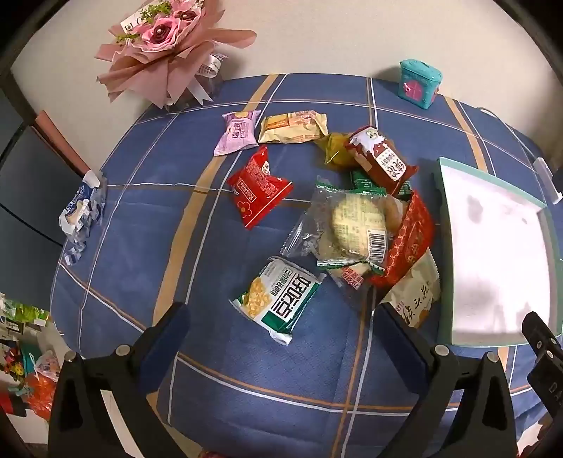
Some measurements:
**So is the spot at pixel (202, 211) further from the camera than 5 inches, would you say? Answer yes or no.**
yes

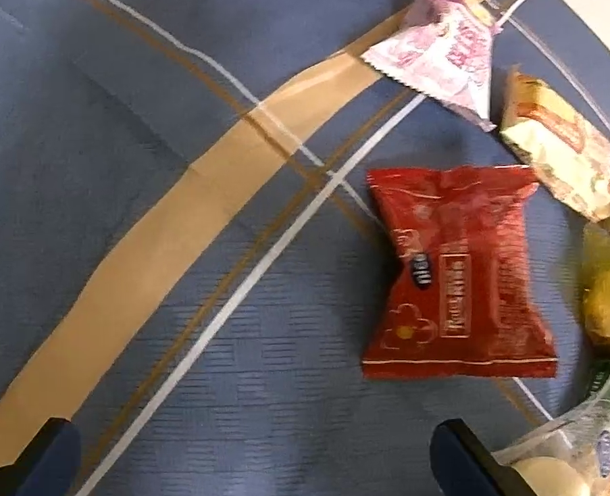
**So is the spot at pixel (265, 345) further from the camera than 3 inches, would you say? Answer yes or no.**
yes

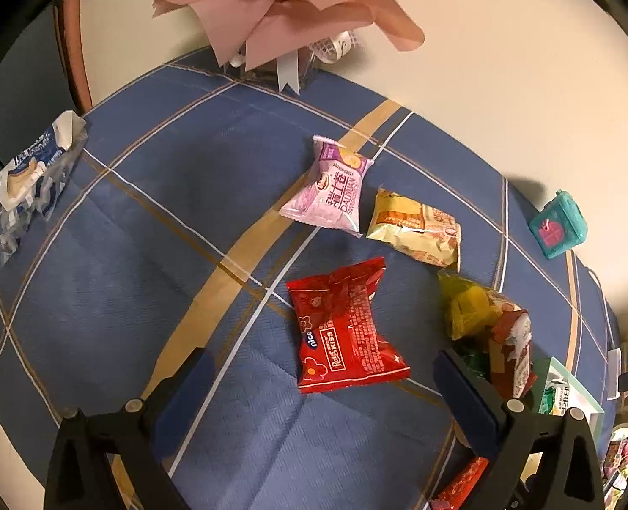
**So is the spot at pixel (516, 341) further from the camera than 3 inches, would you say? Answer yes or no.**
yes

